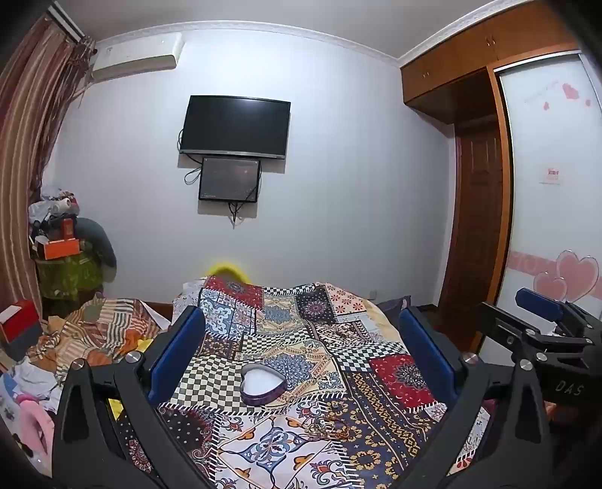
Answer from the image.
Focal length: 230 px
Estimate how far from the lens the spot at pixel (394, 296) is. about 203 centimeters
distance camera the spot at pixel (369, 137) about 171 centimeters
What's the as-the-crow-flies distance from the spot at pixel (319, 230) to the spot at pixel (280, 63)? about 139 centimeters
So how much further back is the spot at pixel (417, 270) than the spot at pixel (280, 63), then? about 64 centimeters
